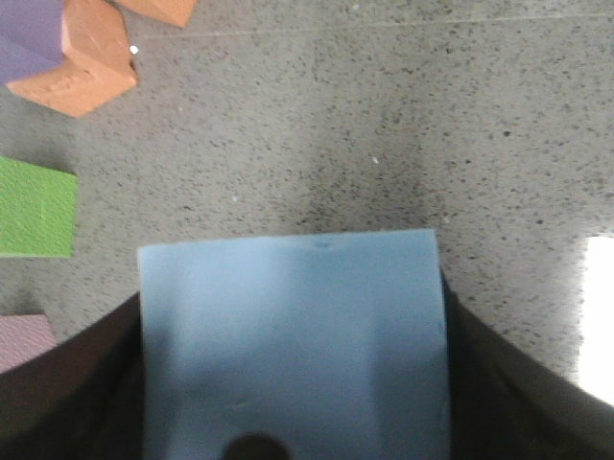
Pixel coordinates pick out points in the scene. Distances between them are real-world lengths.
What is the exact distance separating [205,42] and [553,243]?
246mm

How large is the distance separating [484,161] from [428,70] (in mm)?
60

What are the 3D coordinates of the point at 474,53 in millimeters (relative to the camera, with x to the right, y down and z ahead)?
(89, -83, 253)

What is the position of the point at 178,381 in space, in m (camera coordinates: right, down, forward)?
(-0.024, 0.033, 0.089)

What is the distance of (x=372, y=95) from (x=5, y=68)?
0.217 meters

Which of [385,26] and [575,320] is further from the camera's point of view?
[385,26]

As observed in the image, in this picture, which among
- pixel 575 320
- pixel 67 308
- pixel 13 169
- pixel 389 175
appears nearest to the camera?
pixel 575 320

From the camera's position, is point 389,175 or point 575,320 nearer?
point 575,320

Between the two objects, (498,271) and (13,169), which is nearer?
(498,271)

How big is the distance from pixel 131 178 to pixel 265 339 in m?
0.269

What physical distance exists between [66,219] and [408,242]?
0.312m

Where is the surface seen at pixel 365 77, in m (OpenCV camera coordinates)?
(0.033, -0.077, 0.275)

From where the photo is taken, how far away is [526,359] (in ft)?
0.265

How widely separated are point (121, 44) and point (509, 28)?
0.835 ft

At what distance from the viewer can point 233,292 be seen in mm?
90

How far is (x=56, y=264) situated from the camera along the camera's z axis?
0.343 meters

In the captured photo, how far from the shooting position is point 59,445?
6.8 centimetres

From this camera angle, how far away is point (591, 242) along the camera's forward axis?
0.220 m

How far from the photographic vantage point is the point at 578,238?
0.729ft

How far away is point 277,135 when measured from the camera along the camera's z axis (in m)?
0.291

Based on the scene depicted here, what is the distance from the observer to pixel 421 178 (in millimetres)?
254

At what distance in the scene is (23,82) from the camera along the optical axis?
0.299 meters

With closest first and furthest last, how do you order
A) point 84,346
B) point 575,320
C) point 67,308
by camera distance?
1. point 84,346
2. point 575,320
3. point 67,308
